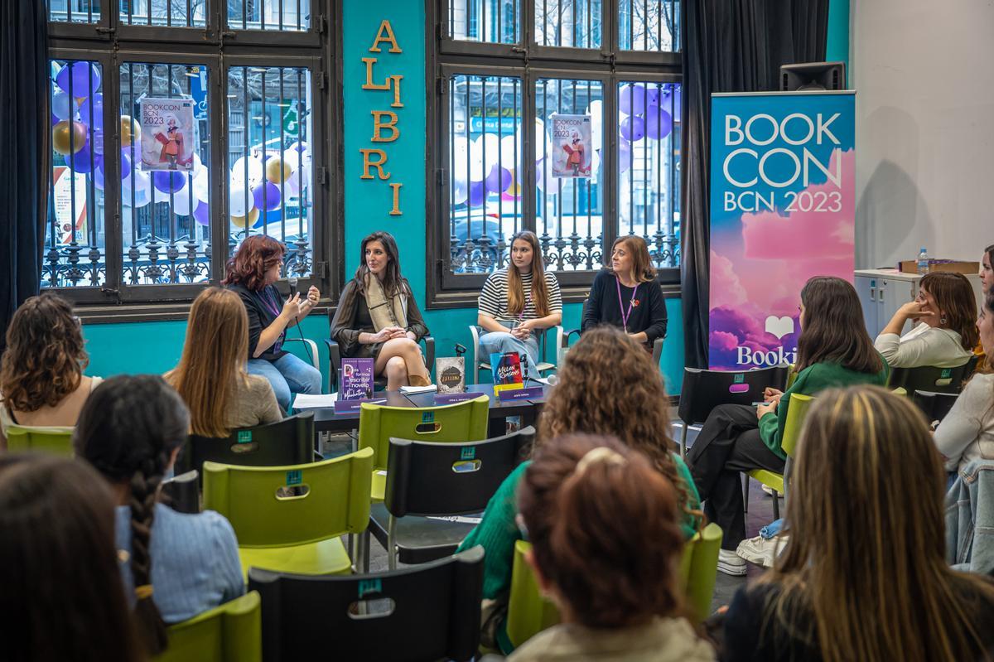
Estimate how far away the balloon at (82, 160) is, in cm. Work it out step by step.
Opposite edges: (73, 169), (95, 153)
True span ≈ 16.0 cm
Span in the image = √((95 − 73)² + (169 − 153)²) = 27 px
Focal length ≈ 960 px
Distance from the camera = focal length × true span ÷ span in the image = 960 × 16.0 ÷ 27 = 568.9 cm
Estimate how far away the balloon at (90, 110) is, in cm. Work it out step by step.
Opposite edges: (95, 93), (95, 129)
True span ≈ 21.0 cm
Span in the image = 129 − 93 = 36 px
Distance from the camera = focal length × true span ÷ span in the image = 960 × 21.0 ÷ 36 = 560.0 cm
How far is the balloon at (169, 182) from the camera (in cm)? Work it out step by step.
Opposite edges: (153, 182), (186, 182)
True span ≈ 19.7 cm
Span in the image = 186 − 153 = 33 px
Distance from the camera = focal length × true span ÷ span in the image = 960 × 19.7 ÷ 33 = 573.1 cm
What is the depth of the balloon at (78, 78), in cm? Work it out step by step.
Opposite edges: (55, 80), (100, 80)
True span ≈ 25.7 cm
Span in the image = 100 − 55 = 45 px
Distance from the camera = focal length × true span ÷ span in the image = 960 × 25.7 ÷ 45 = 548.3 cm
